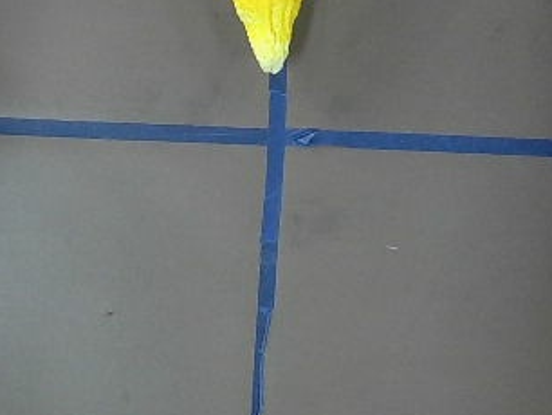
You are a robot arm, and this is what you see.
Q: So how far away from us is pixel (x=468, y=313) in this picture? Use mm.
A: 506
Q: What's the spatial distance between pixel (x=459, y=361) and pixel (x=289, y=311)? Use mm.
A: 106
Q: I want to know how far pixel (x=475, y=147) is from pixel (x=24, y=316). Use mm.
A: 282
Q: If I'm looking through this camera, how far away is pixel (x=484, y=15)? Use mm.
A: 480
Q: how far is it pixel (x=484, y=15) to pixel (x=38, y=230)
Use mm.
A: 283
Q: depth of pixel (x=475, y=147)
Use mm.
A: 491
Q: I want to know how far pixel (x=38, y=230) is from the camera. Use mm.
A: 482
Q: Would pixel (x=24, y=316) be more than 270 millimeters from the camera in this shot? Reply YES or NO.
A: YES.
